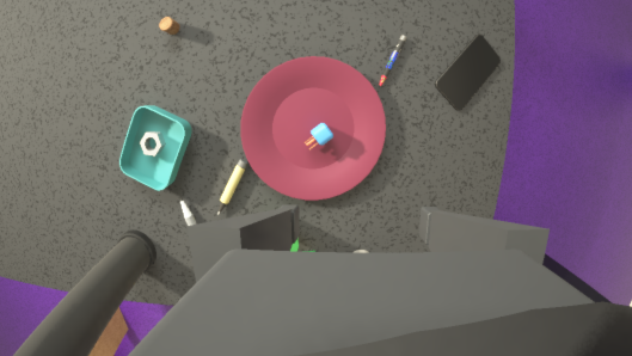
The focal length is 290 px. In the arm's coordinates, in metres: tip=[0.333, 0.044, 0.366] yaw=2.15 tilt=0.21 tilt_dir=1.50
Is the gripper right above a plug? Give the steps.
Plug: pixel (320, 135)
Going straight down, the gripper lands at: (316, 144)
Gap right in the image ~ 0.004 m
Gap up in the image ~ 0.020 m
Image right, in the arm's axes = (cos(yaw), sin(yaw)) = (cos(2.15), sin(2.15)) = (-0.547, 0.837)
Image up, in the arm's axes = (-sin(yaw), cos(yaw)) = (-0.837, -0.547)
Move = gap right * image right + gap up * image up = 0.004 * (-0.547, 0.837) + 0.020 * (-0.837, -0.547) = (-0.019, -0.008) m
New position = tip + move = (0.333, 0.044) + (-0.019, -0.008) = (0.314, 0.036) m
Length of the move = sqrt((-0.019)**2 + (-0.008)**2) = 0.021 m
Lined up (within 0.02 m)? 0.021 >= 0.02, so no
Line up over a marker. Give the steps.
Marker: pixel (232, 184)
Going straight down, the gripper lands at: (316, 144)
Gap right in the image ~ -0.147 m
Gap up in the image ~ -0.059 m
Image right, in the arm's axes = (cos(yaw), sin(yaw)) = (cos(2.15), sin(2.15)) = (-0.547, 0.837)
Image up, in the arm's axes = (-sin(yaw), cos(yaw)) = (-0.837, -0.547)
Move = gap right * image right + gap up * image up = -0.147 * (-0.547, 0.837) + (-0.059) * (-0.837, -0.547) = (0.130, -0.091) m
New position = tip + move = (0.333, 0.044) + (0.130, -0.091) = (0.463, -0.047) m
Length of the move = sqrt(0.130**2 + (-0.091)**2) = 0.159 m
Lined up to begin with (within 0.02 m)? 0.159 >= 0.02, so no
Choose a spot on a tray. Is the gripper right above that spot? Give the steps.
Tray: pixel (159, 163)
Going straight down, the gripper lands at: (316, 144)
Gap right in the image ~ -0.287 m
Gap up in the image ~ -0.015 m
Image right, in the arm's axes = (cos(yaw), sin(yaw)) = (cos(2.15), sin(2.15)) = (-0.547, 0.837)
Image up, in the arm's axes = (-sin(yaw), cos(yaw)) = (-0.837, -0.547)
Move = gap right * image right + gap up * image up = -0.287 * (-0.547, 0.837) + (-0.015) * (-0.837, -0.547) = (0.170, -0.232) m
New position = tip + move = (0.333, 0.044) + (0.170, -0.232) = (0.503, -0.188) m
Length of the move = sqrt(0.170**2 + (-0.232)**2) = 0.288 m
Lined up (within 0.02 m)? 0.288 >= 0.02, so no
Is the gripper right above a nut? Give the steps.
Nut: pixel (147, 146)
Going straight down, the gripper lands at: (316, 144)
Gap right in the image ~ -0.302 m
Gap up in the image ~ 0.018 m
Image right, in the arm's axes = (cos(yaw), sin(yaw)) = (cos(2.15), sin(2.15)) = (-0.547, 0.837)
Image up, in the arm's axes = (-sin(yaw), cos(yaw)) = (-0.837, -0.547)
Move = gap right * image right + gap up * image up = -0.302 * (-0.547, 0.837) + 0.018 * (-0.837, -0.547) = (0.150, -0.263) m
New position = tip + move = (0.333, 0.044) + (0.150, -0.263) = (0.483, -0.219) m
Length of the move = sqrt(0.150**2 + (-0.263)**2) = 0.303 m
Lined up (within 0.02 m)? 0.303 >= 0.02, so no
